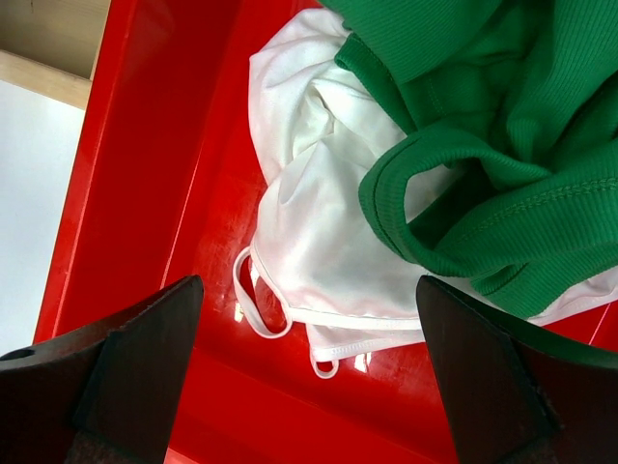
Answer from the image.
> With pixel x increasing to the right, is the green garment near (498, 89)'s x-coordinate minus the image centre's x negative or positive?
positive
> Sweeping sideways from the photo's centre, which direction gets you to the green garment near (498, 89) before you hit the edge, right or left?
right
